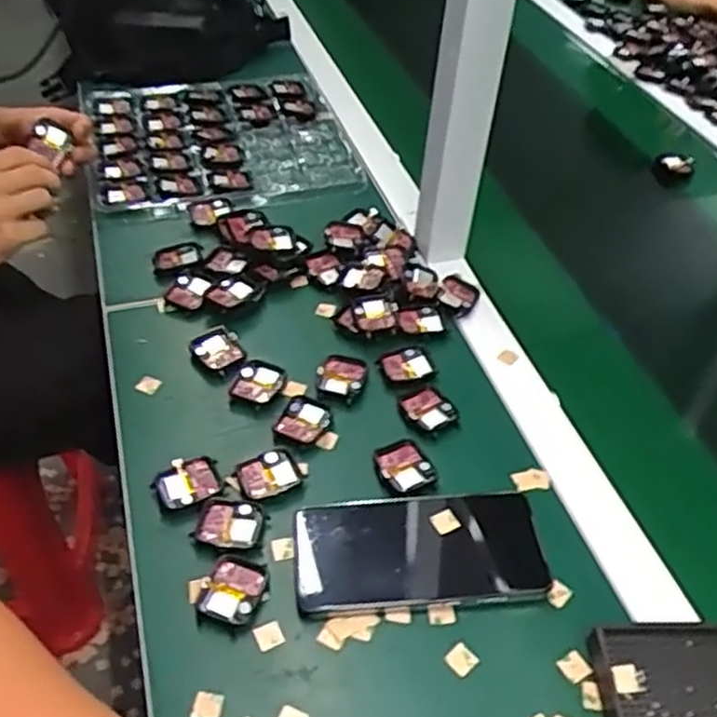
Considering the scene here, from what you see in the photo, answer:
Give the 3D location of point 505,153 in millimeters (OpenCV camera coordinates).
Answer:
(133, -186, 679)

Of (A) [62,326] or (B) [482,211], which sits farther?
(A) [62,326]

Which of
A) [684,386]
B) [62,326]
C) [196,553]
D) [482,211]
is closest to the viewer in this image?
[196,553]

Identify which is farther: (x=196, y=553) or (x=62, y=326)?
(x=62, y=326)

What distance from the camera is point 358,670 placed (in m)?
0.450

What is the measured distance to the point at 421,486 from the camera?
1.751 feet

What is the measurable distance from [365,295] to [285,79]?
42.1cm

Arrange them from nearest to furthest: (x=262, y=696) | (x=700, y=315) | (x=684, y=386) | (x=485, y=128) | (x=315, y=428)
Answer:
1. (x=262, y=696)
2. (x=315, y=428)
3. (x=485, y=128)
4. (x=700, y=315)
5. (x=684, y=386)

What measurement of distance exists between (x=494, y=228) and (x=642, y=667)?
43.7 cm

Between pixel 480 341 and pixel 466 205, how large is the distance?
13.7 cm

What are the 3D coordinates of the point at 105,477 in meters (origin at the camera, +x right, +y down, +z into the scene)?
(-0.480, 0.225, 1.423)

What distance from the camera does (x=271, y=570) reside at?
19.23 inches

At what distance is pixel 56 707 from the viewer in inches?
13.50

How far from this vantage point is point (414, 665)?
1.491ft

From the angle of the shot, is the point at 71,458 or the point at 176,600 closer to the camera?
the point at 176,600

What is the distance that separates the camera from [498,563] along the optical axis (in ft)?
1.609

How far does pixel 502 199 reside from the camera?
28.45 inches

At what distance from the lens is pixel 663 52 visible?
1.097 m

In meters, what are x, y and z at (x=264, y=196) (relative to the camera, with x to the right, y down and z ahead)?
(-0.097, -0.169, 0.779)

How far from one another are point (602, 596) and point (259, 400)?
287 millimetres

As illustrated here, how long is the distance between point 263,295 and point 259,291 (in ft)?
0.040

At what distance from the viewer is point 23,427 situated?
79.0 centimetres

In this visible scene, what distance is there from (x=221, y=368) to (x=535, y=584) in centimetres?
29.5
